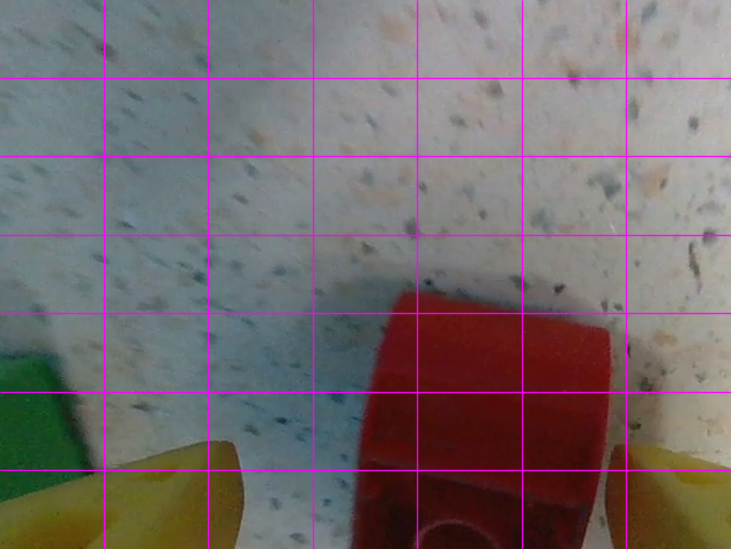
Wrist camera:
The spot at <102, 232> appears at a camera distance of 11.1 cm.
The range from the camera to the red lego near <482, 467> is 8.1 cm.
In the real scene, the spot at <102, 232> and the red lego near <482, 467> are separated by 7.7 cm, point to point.
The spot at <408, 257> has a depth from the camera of 9.5 cm.
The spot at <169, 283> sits 11.1 cm from the camera.
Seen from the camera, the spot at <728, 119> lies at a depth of 7.5 cm.
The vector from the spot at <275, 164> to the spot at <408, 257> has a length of 2.6 cm.
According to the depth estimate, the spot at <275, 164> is 9.6 cm from the camera.
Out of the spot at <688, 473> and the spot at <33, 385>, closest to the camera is the spot at <688, 473>.
